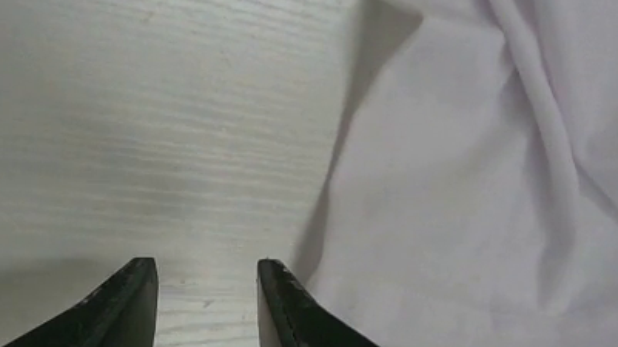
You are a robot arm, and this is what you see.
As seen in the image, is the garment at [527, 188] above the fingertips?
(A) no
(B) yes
B
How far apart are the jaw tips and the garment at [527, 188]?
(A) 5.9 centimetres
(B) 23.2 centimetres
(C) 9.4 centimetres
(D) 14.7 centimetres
D
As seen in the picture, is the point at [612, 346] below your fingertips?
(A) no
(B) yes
B
